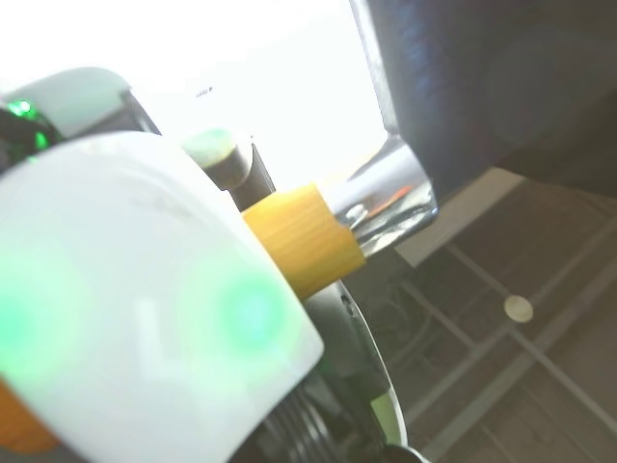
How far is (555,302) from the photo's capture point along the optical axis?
2003 millimetres

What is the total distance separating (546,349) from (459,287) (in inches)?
24.92

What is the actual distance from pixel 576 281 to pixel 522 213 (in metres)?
0.567

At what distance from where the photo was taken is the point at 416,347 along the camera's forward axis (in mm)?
2180

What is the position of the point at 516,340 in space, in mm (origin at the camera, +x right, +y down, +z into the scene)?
(1239, 517, 1985)

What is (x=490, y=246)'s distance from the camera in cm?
226.0

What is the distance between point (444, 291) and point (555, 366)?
0.780m

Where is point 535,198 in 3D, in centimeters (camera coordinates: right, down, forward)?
(155.9, -44.6, 226.7)

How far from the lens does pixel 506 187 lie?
218.1 cm

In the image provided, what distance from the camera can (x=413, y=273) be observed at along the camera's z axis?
7.364 ft

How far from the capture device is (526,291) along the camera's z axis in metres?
2.091

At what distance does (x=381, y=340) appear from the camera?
89.73 inches

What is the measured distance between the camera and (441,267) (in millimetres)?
2283

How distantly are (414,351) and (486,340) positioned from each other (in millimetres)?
468

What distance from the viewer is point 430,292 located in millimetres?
2283

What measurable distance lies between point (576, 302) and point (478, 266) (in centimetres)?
61.9

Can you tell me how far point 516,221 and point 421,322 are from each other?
0.993 meters

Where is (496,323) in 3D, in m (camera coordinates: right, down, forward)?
(1.158, 0.422, 2.072)
